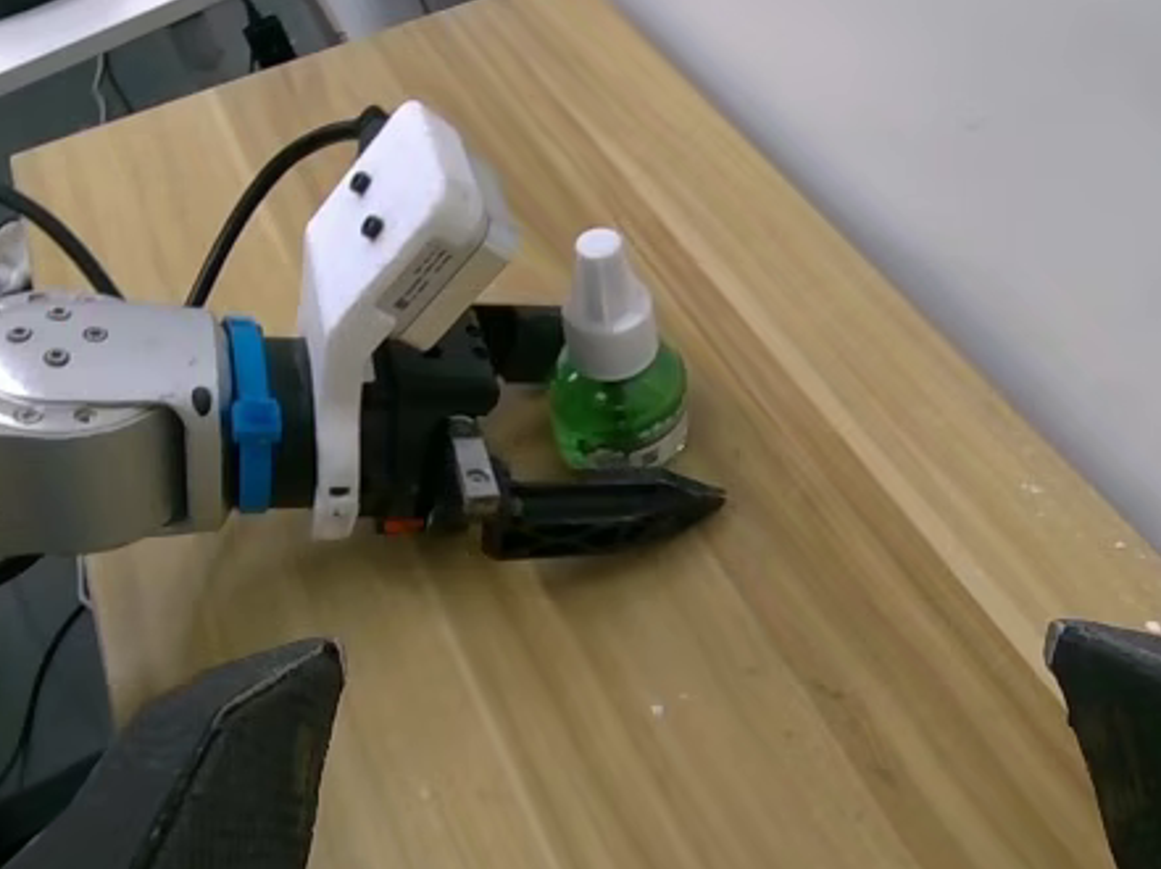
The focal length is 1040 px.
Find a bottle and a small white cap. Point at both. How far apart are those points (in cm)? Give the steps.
Bottle: pixel (622, 385), depth ≈ 31.8 cm
Small white cap: pixel (609, 309), depth ≈ 30.0 cm
Difference across the image ≈ 2.0 cm
Depth difference = 31.8 - 30.0 = 1.8 cm
Straight-line distance = √(difference across the image² + depth difference²) = √(2.0² + 1.8²) = 2.7 cm
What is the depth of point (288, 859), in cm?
8.6
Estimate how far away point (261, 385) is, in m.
0.27
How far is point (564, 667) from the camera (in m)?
0.30
